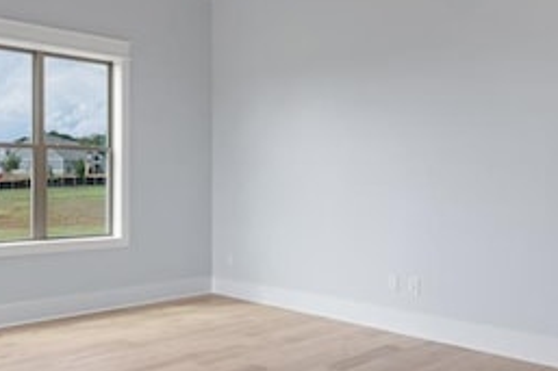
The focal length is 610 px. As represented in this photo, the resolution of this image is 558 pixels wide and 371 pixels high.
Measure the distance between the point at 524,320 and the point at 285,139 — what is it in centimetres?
245

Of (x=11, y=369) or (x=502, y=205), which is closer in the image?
(x=11, y=369)

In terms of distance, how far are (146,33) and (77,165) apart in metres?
1.39

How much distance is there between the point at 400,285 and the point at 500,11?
2.04m

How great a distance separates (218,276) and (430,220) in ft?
7.93

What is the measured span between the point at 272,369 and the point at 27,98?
9.94 ft

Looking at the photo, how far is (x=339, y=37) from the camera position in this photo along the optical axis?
5.14m

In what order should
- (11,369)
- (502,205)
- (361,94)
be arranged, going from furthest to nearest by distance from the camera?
(361,94), (502,205), (11,369)

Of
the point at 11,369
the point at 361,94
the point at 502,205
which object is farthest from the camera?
the point at 361,94

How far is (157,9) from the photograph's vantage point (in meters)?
5.67

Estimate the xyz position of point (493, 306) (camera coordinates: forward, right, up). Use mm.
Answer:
(4246, 1412, -816)

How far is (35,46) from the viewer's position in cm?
481

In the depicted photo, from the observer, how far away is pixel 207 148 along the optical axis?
6.15m

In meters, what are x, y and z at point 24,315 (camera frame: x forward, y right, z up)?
(4.67, -2.04, -1.04)

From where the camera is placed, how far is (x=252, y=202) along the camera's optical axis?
19.1 feet

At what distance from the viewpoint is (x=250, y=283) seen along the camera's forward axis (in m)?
5.82

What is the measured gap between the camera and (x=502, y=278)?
4.21 metres

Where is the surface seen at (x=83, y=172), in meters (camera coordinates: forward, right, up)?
(5.34, -1.78, 0.12)

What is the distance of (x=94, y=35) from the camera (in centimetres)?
513

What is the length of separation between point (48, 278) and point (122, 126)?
4.98ft

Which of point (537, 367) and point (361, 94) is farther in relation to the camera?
point (361, 94)

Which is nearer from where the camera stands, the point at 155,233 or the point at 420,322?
the point at 420,322

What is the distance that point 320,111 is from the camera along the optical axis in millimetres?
5284
